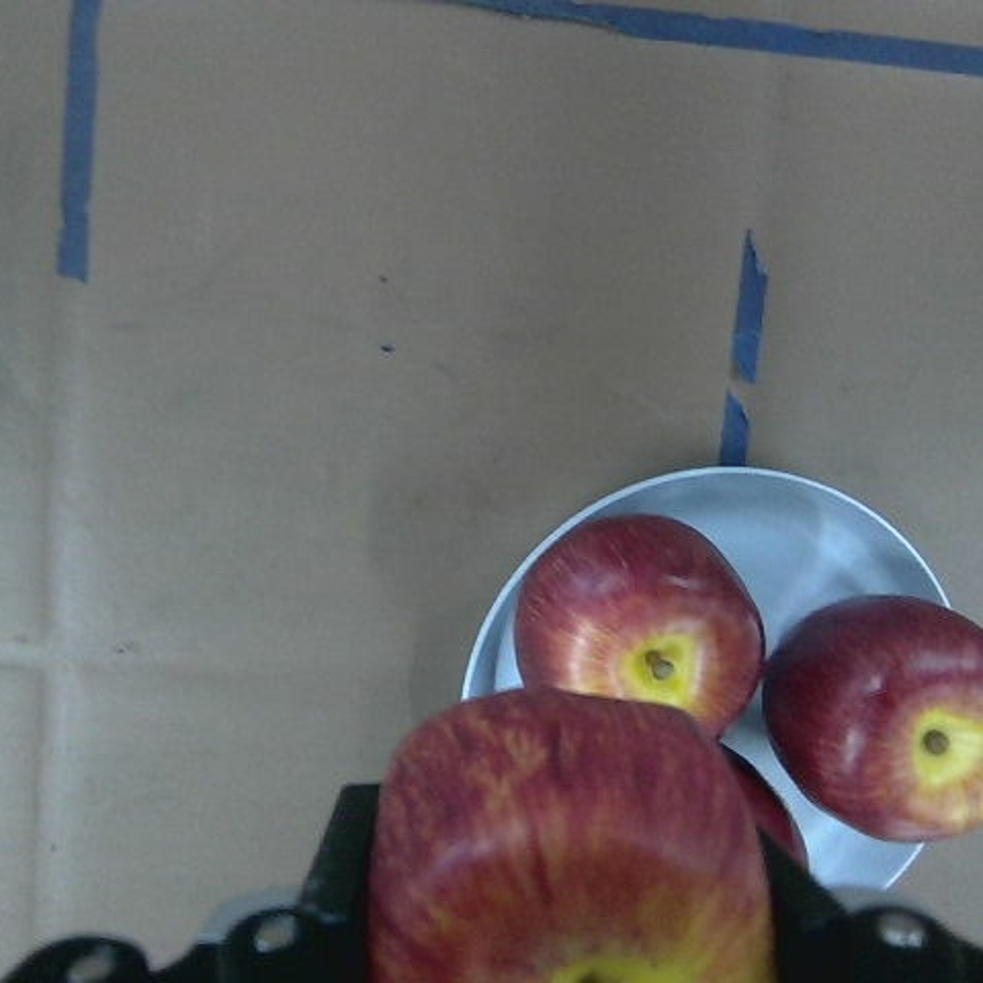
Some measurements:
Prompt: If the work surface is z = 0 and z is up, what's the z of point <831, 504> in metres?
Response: 0.018 m.

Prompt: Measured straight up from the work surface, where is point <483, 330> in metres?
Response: 0.000 m.

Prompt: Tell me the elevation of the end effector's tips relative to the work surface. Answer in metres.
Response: 0.186 m.

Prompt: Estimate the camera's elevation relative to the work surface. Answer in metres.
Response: 0.337 m.

